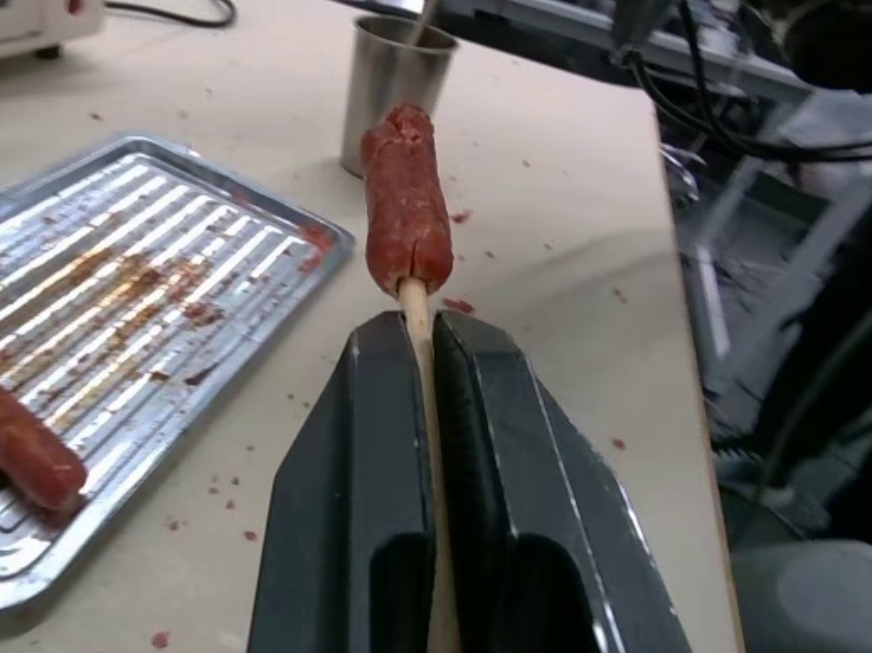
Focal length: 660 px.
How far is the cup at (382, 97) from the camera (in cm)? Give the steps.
Physical size: about 5.3 cm
Opposite edges: (347, 93), (435, 104)
Size in the image = sqrt((435 - 347)^2 + (104 - 93)^2) = 89 px
Depth = focal length * physical size / size in the image = 660 * 5.3 / 89 = 39.3 cm
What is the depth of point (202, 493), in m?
0.21
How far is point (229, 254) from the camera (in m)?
0.30
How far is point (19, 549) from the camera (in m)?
0.18
